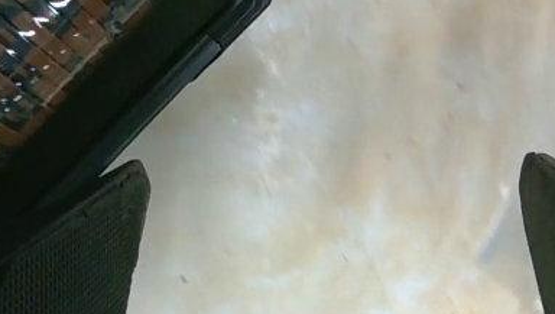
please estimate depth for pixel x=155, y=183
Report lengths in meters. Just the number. 0.19
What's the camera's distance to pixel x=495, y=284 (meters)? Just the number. 0.27
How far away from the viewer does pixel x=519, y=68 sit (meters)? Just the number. 0.24
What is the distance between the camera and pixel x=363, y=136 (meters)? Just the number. 0.22
